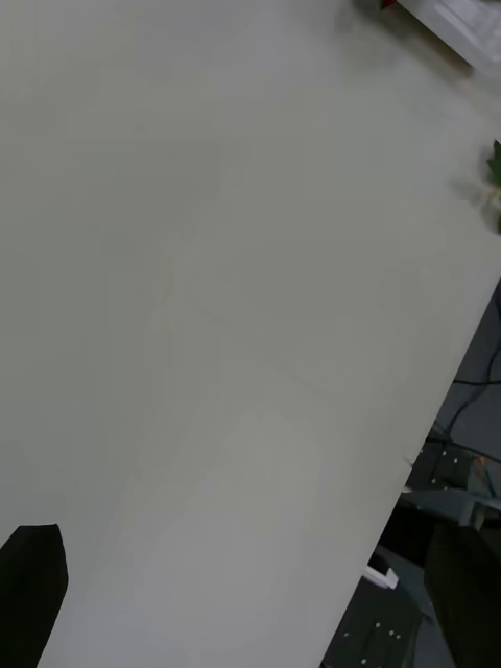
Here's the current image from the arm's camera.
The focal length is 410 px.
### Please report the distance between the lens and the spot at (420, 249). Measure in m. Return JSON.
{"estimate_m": 0.462}

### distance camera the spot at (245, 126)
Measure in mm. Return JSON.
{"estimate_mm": 431}

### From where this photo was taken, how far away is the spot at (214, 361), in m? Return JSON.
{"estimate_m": 0.372}

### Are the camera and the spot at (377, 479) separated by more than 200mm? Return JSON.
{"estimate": true}

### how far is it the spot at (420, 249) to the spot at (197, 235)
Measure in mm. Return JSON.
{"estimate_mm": 253}

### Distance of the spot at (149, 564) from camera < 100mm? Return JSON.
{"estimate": false}

